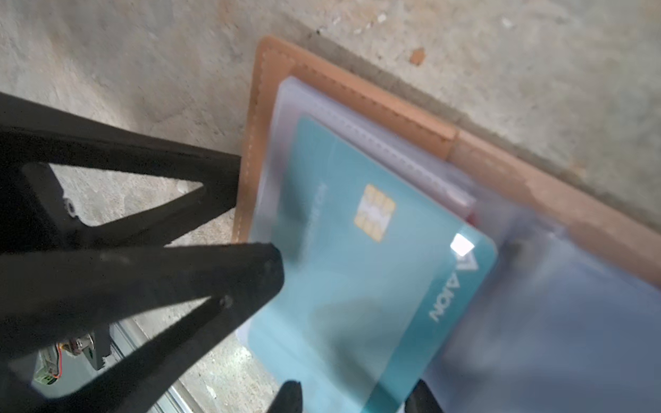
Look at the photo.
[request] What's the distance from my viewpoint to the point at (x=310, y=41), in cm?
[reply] I'd say 9.6 cm.
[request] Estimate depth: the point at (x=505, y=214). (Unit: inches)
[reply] I'd estimate 2.9 in.
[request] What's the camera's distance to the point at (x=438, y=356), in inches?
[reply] Looks like 3.6 in.
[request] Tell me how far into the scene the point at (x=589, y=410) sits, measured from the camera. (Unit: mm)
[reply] 72 mm, roughly.
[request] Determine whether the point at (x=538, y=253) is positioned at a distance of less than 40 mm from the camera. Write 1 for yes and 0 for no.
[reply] 0
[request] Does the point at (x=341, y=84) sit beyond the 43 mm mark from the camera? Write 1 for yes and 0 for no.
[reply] 1
